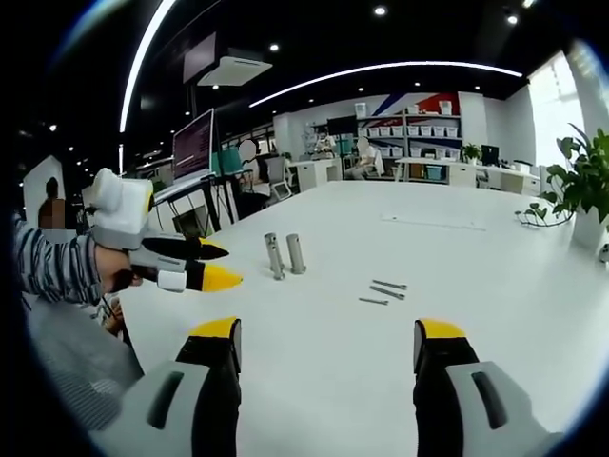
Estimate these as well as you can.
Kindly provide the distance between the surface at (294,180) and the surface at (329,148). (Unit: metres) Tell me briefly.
1.29 m
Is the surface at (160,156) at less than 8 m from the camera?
yes
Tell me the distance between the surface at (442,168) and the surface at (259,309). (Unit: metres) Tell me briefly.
4.63 m
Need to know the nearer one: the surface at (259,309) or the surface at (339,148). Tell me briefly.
The surface at (259,309) is closest.
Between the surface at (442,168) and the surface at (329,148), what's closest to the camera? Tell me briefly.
The surface at (442,168) sits closer.
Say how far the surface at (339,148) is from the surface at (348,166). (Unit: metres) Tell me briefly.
Just about 0.52 m.
